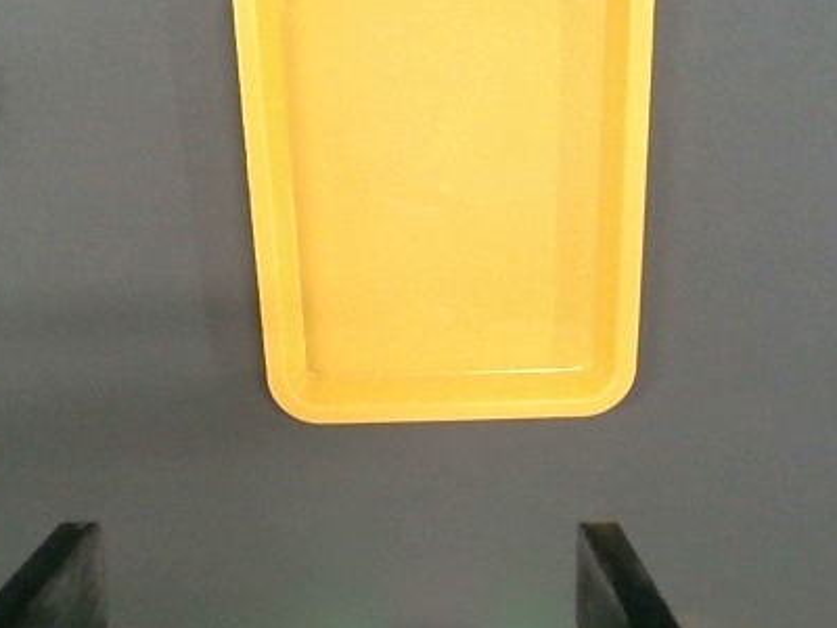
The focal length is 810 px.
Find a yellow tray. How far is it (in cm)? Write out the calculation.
Location: (440, 170)
Edges: (247, 183), (646, 170)
Apparent size = sqrt((646 - 247)^2 + (183 - 170)^2) = 399 px
Physical size: about 26.8 cm
Depth = focal length * physical size / apparent size = 810 * 26.8 / 399 = 54.4 cm
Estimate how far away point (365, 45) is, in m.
0.543
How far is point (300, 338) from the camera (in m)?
0.601
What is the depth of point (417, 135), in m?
0.561
